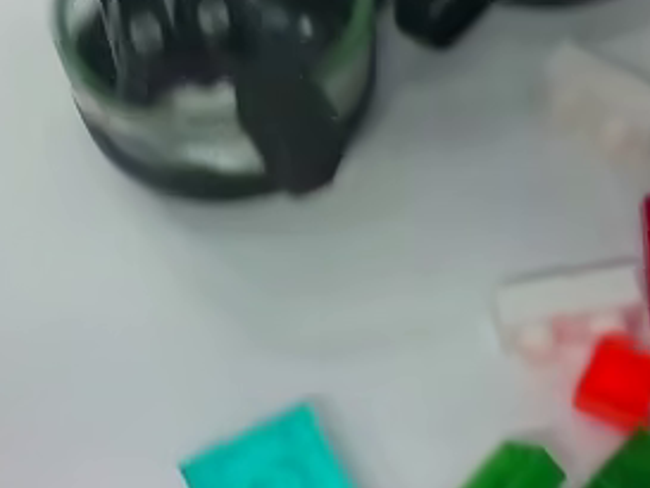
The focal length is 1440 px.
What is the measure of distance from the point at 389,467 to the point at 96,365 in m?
0.073

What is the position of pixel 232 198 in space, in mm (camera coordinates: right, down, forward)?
(-23, -11, 350)

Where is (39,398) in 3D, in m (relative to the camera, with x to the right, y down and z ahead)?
(-0.066, 0.036, 0.332)

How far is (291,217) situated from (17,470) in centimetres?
8.8

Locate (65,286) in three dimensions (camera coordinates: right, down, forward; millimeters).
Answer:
(-63, 10, 346)

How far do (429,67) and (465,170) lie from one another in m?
0.032

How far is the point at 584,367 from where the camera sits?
0.326 metres

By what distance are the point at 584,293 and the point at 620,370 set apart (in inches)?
0.78

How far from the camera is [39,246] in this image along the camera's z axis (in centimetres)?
35.2

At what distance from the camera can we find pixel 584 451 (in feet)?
1.041

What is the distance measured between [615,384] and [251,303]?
86 millimetres

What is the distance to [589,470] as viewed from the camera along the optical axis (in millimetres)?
315

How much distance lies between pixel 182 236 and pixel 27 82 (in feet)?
0.215

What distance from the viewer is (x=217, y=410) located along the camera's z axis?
0.327 meters

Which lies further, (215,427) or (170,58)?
(215,427)

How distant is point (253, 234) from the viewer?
1.148 feet

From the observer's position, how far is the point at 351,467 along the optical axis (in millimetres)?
318

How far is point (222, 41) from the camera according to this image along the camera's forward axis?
0.248m

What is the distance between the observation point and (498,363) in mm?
329

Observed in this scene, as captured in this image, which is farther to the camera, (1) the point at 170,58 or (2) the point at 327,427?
(2) the point at 327,427
